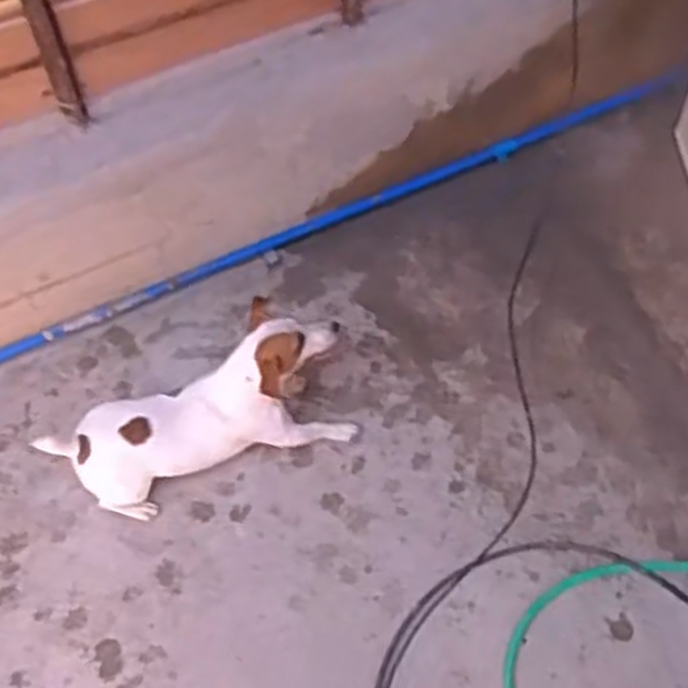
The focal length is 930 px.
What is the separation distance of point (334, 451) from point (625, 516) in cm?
54.4

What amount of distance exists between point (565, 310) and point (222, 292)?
700mm

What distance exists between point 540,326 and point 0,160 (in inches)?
41.23

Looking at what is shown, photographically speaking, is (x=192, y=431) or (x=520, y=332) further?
(x=520, y=332)

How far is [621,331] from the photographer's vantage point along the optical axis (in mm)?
1852

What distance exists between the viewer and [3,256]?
171.4cm

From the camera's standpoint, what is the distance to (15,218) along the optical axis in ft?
5.448

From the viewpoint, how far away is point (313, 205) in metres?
1.969

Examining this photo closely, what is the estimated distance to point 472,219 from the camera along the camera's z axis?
78.88 inches

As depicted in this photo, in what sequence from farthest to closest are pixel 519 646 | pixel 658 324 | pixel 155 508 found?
pixel 658 324, pixel 155 508, pixel 519 646

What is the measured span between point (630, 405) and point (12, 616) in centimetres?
119.2

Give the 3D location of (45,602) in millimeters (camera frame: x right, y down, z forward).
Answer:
(-521, 454, 1607)

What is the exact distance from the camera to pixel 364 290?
193.0 cm

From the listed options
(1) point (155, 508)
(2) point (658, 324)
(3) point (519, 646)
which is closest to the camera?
(3) point (519, 646)

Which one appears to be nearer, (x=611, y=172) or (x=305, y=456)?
(x=305, y=456)

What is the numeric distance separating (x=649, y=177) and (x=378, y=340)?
705 mm

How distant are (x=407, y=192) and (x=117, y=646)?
3.601ft

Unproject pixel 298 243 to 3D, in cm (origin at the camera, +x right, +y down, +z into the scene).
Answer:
(-9.4, -20.8, 200.5)

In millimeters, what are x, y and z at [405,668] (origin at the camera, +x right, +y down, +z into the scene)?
(102, 540, 1495)

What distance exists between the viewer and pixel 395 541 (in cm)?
163.8

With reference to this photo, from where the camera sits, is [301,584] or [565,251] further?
[565,251]

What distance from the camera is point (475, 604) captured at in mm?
1556

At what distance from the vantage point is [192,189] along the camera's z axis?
1793mm
